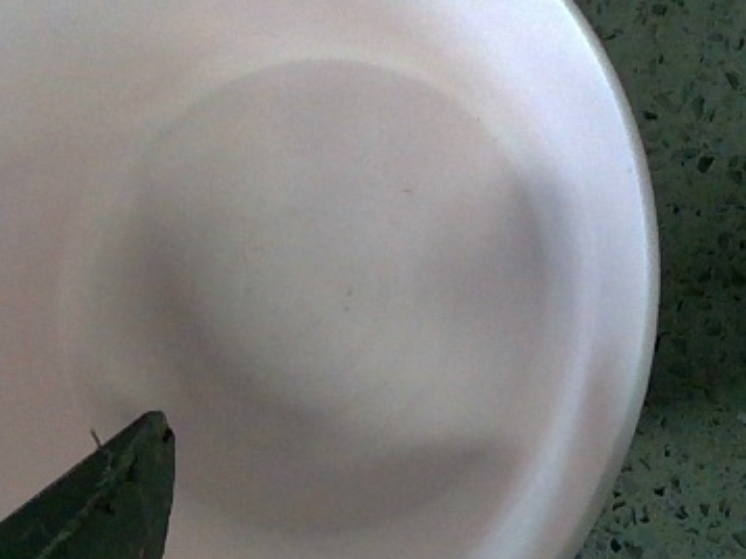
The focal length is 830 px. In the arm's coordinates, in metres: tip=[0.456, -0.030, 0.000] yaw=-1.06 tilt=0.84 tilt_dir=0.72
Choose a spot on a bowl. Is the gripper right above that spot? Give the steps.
Bowl: at (242, 144)
Where the gripper would land: (543, 451)
Error right in the image ~ -0.053 m
Error up in the image ~ 0.054 m
Image right, in the arm's axes = (cos(yaw), sin(yaw)) = (cos(-1.06), sin(-1.06)) = (0.489, -0.872)
Image up, in the arm's axes = (-sin(yaw), cos(yaw)) = (0.872, 0.489)
Move = error right * image right + error up * image up = -0.053 * (0.489, -0.872) + 0.054 * (0.872, 0.489) = (0.021, 0.073) m
Goal = tip + move = (0.456, -0.030) + (0.021, 0.073) = (0.477, 0.043) m
Distance to move = sqrt(0.021**2 + 0.073**2) = 0.076 m
Lined up (within 0.02 m)? 0.076 >= 0.02, so no
